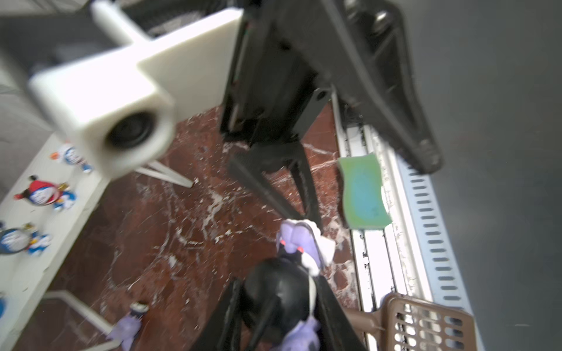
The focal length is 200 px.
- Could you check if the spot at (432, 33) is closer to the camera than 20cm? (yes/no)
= no
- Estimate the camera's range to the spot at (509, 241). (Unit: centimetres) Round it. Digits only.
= 26
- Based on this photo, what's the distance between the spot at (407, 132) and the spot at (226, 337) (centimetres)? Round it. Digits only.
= 9
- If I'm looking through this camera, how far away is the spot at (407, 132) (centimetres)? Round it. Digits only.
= 7
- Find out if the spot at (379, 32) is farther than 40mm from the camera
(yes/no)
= yes
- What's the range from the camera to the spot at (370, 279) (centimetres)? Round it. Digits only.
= 29
